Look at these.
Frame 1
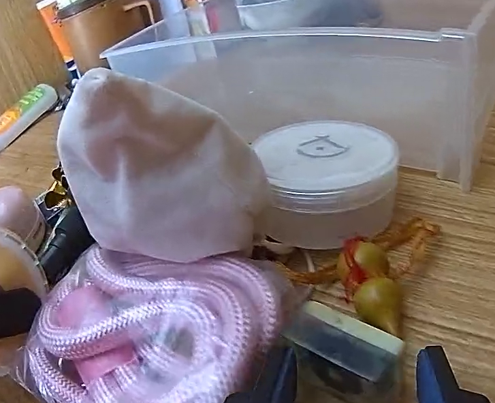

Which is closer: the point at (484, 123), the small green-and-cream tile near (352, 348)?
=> The small green-and-cream tile near (352, 348)
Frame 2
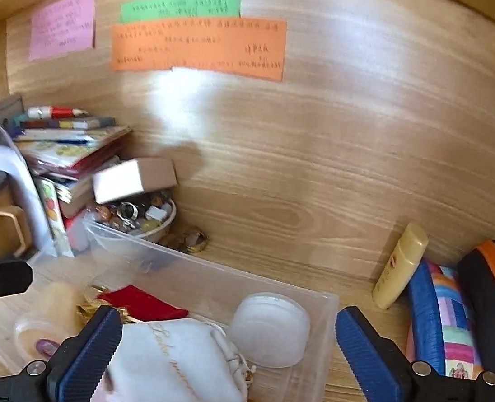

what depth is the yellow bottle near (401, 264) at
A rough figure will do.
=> 25cm
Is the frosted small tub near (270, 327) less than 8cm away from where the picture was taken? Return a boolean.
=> False
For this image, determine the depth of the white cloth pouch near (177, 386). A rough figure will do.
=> 13cm
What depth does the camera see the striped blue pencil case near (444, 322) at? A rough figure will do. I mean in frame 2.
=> 19cm
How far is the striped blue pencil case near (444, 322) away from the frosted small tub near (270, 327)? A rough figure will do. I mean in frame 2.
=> 17cm
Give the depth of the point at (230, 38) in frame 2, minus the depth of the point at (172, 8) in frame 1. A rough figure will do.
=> -18cm
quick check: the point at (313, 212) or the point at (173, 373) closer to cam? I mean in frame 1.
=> The point at (173, 373)
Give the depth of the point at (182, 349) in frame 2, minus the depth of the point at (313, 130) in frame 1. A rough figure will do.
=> -3cm
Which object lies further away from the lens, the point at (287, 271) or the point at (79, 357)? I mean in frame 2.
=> The point at (287, 271)
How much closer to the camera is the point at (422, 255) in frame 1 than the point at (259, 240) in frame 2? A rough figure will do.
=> 19cm
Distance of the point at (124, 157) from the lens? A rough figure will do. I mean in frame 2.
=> 35cm
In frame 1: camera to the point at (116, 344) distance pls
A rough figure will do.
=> 14cm
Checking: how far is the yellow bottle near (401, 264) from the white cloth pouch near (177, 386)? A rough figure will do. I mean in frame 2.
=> 24cm
